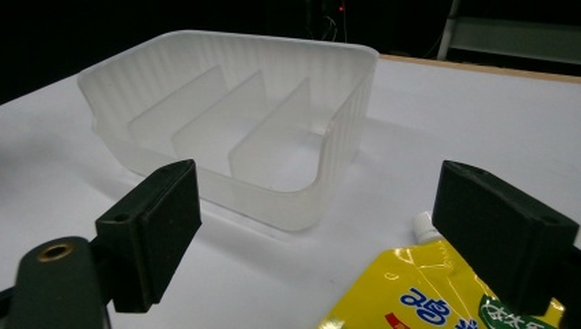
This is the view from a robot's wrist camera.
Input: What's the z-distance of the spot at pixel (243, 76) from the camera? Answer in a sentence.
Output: The spot at pixel (243, 76) sits about 12.2 inches away.
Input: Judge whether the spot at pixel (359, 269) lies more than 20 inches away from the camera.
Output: No
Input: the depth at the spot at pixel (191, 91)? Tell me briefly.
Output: 11.1 inches, roughly.
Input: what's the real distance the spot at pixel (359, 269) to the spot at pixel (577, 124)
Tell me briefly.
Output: Close to 10.9 inches.
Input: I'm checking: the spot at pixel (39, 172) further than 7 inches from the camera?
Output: Yes
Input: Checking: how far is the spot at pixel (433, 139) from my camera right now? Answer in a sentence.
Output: Its depth is about 11.4 inches.
